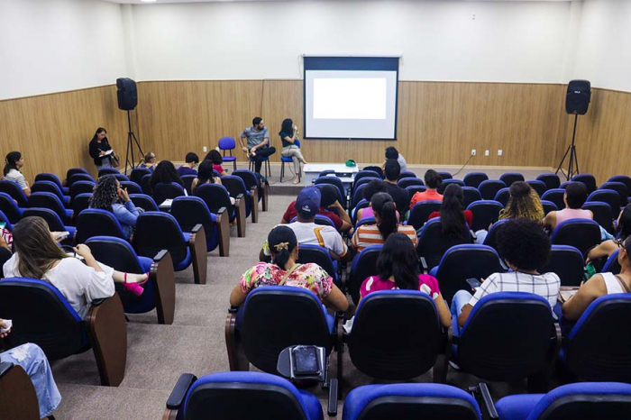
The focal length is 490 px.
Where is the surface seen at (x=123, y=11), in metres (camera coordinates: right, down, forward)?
(-4.59, -4.74, 11.62)

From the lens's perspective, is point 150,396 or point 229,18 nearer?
point 150,396

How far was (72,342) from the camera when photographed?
301 centimetres

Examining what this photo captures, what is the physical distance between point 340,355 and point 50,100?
8.64m

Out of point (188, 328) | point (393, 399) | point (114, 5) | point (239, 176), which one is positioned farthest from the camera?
point (114, 5)

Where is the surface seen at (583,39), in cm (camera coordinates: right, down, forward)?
(580, -370, 1053)

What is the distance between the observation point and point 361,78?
37.2 ft

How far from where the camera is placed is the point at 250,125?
467 inches

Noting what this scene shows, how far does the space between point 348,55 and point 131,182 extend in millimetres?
6551

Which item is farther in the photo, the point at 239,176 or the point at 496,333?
the point at 239,176

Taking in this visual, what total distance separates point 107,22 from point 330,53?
201 inches

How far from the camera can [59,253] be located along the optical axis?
2.99m

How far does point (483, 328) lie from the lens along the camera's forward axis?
8.69ft

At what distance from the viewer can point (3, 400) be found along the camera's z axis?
87.2 inches

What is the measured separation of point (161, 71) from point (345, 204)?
7.50 m

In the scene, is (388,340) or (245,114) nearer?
(388,340)

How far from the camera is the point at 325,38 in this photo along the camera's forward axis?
11.2 metres

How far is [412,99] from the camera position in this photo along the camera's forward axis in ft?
37.6

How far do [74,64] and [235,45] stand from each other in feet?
11.6

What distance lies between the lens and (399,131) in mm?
11648

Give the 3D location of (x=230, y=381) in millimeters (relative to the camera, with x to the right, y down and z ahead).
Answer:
(-295, 595, 1686)

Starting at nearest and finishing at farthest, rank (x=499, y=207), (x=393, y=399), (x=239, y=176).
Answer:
(x=393, y=399) → (x=499, y=207) → (x=239, y=176)

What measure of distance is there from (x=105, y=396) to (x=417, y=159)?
9.86 m
